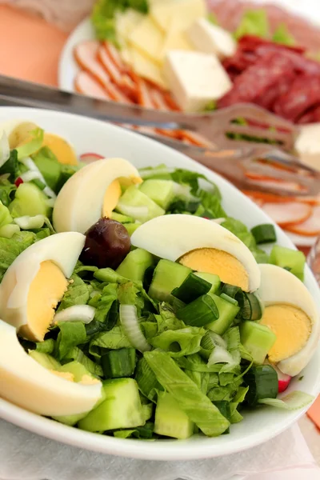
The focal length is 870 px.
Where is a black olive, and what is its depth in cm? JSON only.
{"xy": [106, 244], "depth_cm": 34.6}
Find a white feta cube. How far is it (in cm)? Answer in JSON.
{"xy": [195, 78], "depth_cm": 58.7}
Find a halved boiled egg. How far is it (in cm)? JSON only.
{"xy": [200, 248], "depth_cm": 35.8}
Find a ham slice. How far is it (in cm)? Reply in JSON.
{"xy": [288, 213], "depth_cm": 51.0}
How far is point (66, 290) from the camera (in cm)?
33.6
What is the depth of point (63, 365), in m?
0.322
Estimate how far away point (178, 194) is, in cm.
40.7
